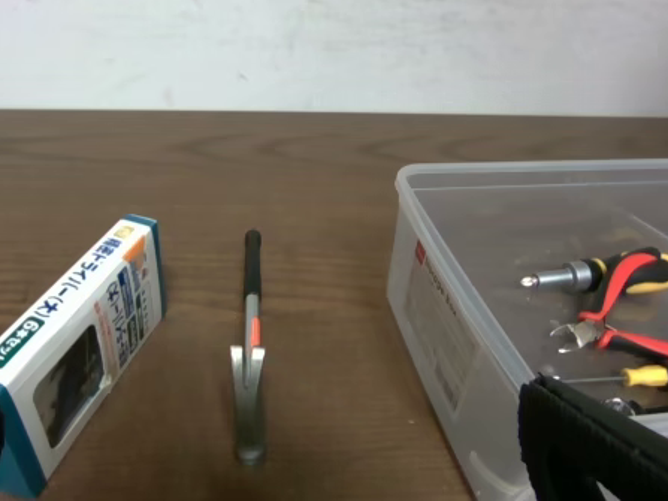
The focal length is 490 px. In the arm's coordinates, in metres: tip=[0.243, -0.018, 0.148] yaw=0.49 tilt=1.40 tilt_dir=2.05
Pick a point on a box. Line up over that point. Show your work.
Box: at (57, 359)
Spot straight below the gripper: below the image
Error right in the image ≈ -0.093 m
Error up in the image ≈ 0.086 m
Image right, in the arm's axes = (cos(yaw), sin(yaw)) = (cos(0.49), sin(0.49)) = (0.882, 0.471)
Image up, in the arm's axes = (-sin(yaw), cos(yaw)) = (-0.471, 0.882)
Move = error right × image right + error up × image up = -0.093 × (0.882, 0.471) + 0.086 × (-0.471, 0.882) = (-0.123, 0.032) m
Goal = tip + move = (0.243, -0.018) + (-0.123, 0.032) = (0.120, 0.014) m
Length of the move = √((-0.123)² + 0.032²) = 0.127 m
Lined up already (within 0.02 m)? 0.127 ≥ 0.02, so no
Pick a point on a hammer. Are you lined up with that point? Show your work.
Hammer: at (247, 353)
Spot straight below the gripper: below the image
Error right in the image ≈ -0.008 m
Error up in the image ≈ 0.100 m
Image right, in the arm's axes = (cos(yaw), sin(yaw)) = (cos(0.49), sin(0.49)) = (0.882, 0.471)
Image up, in the arm's axes = (-sin(yaw), cos(yaw)) = (-0.471, 0.882)
Move = error right × image right + error up × image up = -0.008 × (0.882, 0.471) + 0.100 × (-0.471, 0.882) = (-0.054, 0.084) m
Goal = tip + move = (0.243, -0.018) + (-0.054, 0.084) = (0.189, 0.066) m
Length of the move = √((-0.054)² + 0.084²) = 0.100 m
Lined up (within 0.02 m)? 0.100 ≥ 0.02, so no
